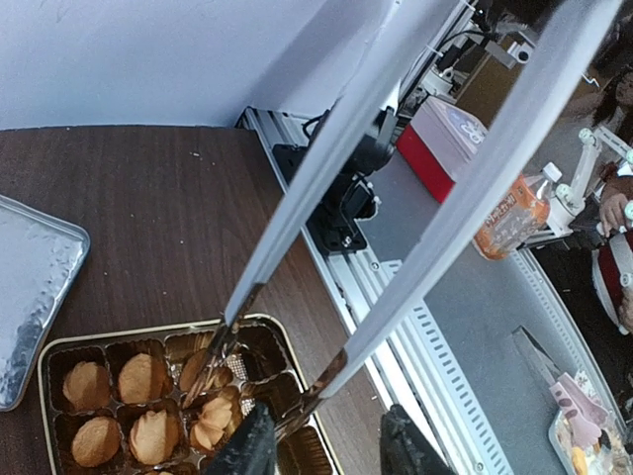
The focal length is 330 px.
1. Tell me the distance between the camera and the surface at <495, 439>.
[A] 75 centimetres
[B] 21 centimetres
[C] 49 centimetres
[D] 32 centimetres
[D]
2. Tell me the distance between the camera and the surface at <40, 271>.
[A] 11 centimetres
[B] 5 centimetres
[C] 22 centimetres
[C]
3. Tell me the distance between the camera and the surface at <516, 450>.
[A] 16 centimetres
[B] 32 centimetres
[B]
